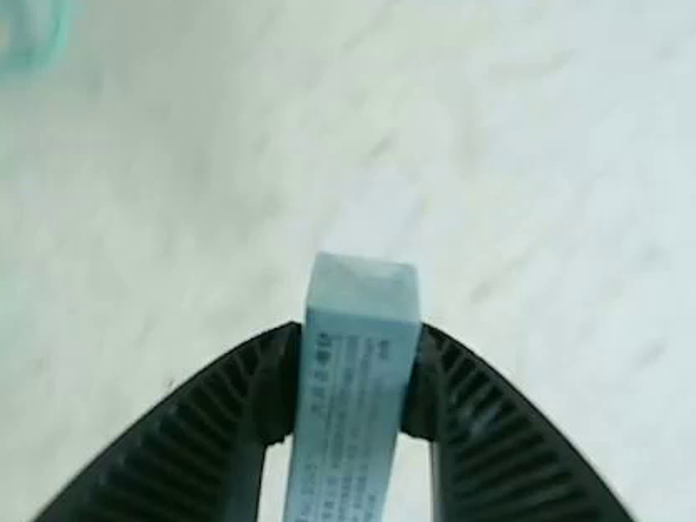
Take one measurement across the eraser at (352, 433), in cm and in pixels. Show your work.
Real span: about 1.7 cm
Edges: (295, 426), (397, 439)
Apparent span = sqrt((397 - 295)^2 + (439 - 426)^2) = 103 px
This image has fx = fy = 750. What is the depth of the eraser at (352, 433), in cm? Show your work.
Depth = focal length * real span / apparent span = 750 * 1.7 / 103 = 12.4 cm
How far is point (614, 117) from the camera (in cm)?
25.0
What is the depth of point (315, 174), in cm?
22.4
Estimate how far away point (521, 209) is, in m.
0.245
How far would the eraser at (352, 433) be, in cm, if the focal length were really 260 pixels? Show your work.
Depth = focal length * real span / apparent span = 260 * 1.7 / 103 = 4.3 cm
